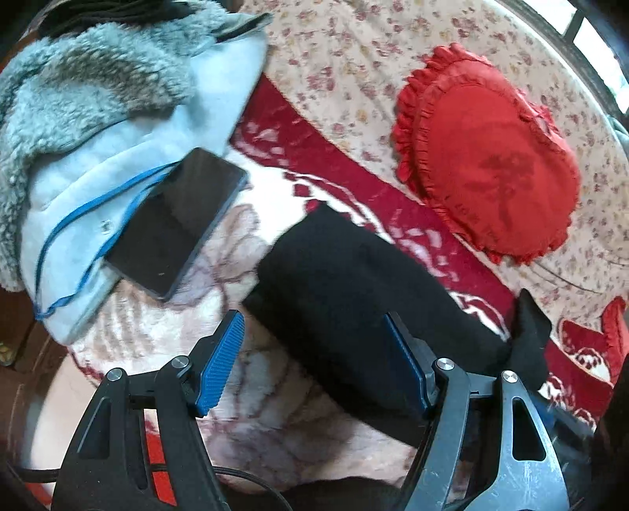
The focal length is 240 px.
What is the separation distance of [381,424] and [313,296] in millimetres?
117

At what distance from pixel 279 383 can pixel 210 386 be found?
98mm

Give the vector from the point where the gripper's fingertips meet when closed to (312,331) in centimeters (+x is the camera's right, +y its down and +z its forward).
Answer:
(0.1, 1.7, 3.5)

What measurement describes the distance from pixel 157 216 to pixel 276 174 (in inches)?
5.60

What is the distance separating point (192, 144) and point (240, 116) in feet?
0.310

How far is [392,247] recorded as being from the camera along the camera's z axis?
206mm

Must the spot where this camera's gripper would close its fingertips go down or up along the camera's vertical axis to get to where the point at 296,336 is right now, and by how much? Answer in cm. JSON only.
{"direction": "down", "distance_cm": 2.2}

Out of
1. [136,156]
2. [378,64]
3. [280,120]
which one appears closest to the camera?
[136,156]

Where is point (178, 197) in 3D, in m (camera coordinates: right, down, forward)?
(-0.125, -0.057, 0.199)

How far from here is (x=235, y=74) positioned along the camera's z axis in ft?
0.780

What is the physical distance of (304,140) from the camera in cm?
32.0

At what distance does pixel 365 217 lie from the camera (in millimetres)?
264

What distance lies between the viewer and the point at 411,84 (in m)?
0.315

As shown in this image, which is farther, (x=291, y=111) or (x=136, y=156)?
(x=291, y=111)

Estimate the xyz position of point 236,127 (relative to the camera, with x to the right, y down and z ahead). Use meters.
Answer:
(-0.099, -0.173, 0.277)

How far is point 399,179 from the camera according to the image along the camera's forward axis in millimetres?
412

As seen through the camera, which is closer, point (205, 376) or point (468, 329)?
point (205, 376)

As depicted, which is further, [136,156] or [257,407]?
[136,156]

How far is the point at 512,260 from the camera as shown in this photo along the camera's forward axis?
1.325 feet

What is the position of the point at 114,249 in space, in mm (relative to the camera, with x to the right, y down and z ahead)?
(-166, -7, 155)

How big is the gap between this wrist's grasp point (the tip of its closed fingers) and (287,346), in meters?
0.052

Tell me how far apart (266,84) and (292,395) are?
398 millimetres

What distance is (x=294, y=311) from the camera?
17.1 centimetres

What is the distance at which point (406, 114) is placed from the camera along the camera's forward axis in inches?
13.69

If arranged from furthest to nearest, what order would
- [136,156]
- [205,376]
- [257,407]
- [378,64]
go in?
[378,64] > [136,156] > [257,407] > [205,376]

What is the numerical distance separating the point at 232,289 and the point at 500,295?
35.7 centimetres

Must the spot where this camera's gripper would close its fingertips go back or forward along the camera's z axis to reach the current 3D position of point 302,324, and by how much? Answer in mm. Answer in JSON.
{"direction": "forward", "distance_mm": 37}
